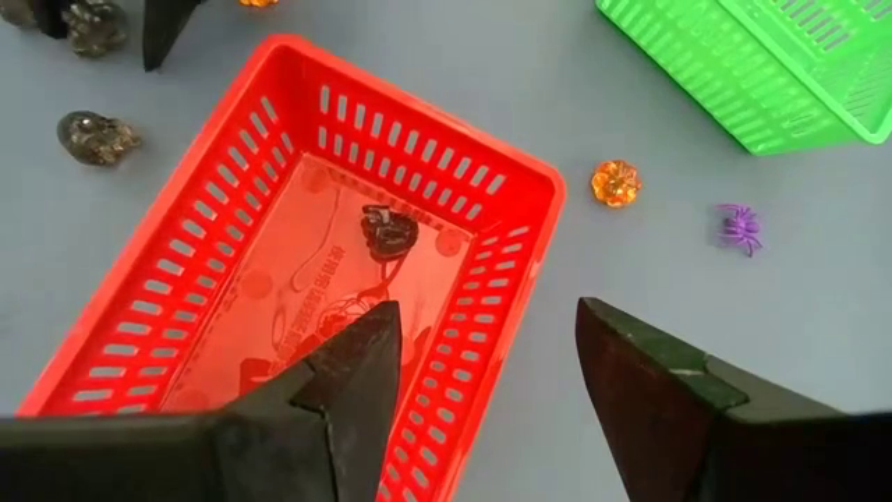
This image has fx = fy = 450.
### To shift a digital zoom from framing the orange pumpkin to framing the dark trinket, which horizontal direction must the view pan in the image, left or right?
Left

### Suppose two grippers wait at opposite side edges of the image. Which one, right or left, has the longer reach to the orange pumpkin?
Left

### Could the gripper sweep through the whole right half of the photo and hit the part of the red basket located at 279,265?
No

